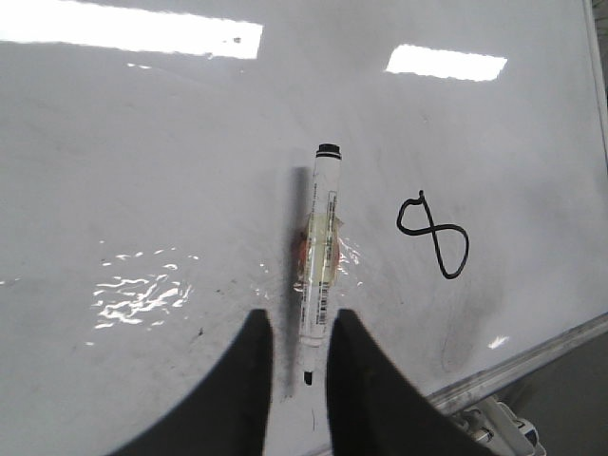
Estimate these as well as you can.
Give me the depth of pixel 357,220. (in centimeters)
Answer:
approx. 31.7 cm
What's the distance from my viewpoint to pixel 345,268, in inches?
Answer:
approx. 12.1 in
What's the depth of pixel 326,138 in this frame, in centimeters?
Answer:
approx. 30.7 cm
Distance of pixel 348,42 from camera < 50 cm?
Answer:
yes
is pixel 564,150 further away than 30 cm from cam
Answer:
yes
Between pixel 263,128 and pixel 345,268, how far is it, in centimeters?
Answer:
approx. 10.4 cm
